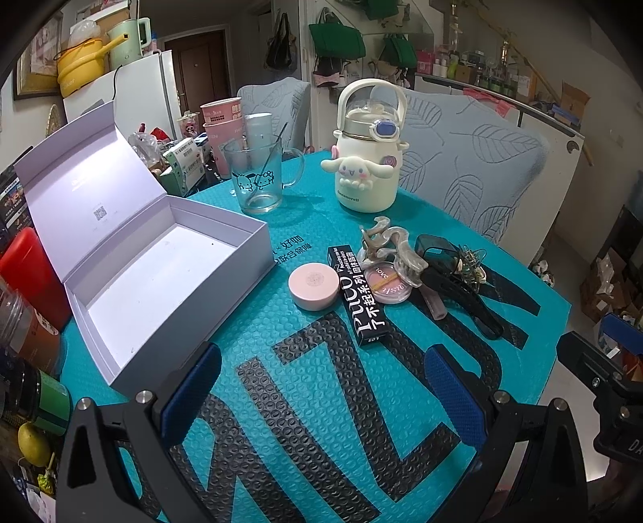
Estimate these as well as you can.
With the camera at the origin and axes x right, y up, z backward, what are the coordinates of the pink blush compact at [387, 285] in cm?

(6.8, -1.4, -24.6)

